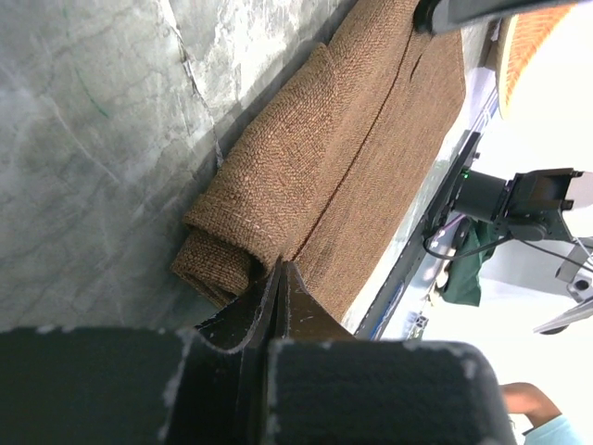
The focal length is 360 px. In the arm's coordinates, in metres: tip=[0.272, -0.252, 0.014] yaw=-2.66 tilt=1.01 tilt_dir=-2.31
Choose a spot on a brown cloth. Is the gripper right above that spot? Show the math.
Brown cloth: at (281, 201)
Going straight down, the gripper lands at: (266, 261)
Gap right in the picture ≈ -0.012 m (as if seen from straight overhead; perspective puts the point's pixel right of the landing spot)
Gap up in the picture ≈ 0.040 m
Picture right, in the arm's axes = (cos(yaw), sin(yaw)) = (cos(-2.66), sin(-2.66)) = (-0.886, -0.463)
Picture up, in the arm's axes = (-sin(yaw), cos(yaw)) = (0.463, -0.886)
Move = gap right × picture right + gap up × picture up = -0.012 × (-0.886, -0.463) + 0.040 × (0.463, -0.886) = (0.029, -0.030) m
New position = tip + move = (0.272, -0.252) + (0.029, -0.030) = (0.301, -0.282) m
Length of the move = √(0.029² + (-0.030)²) = 0.042 m
Lined up (within 0.02 m)? 0.042 ≥ 0.02, so no
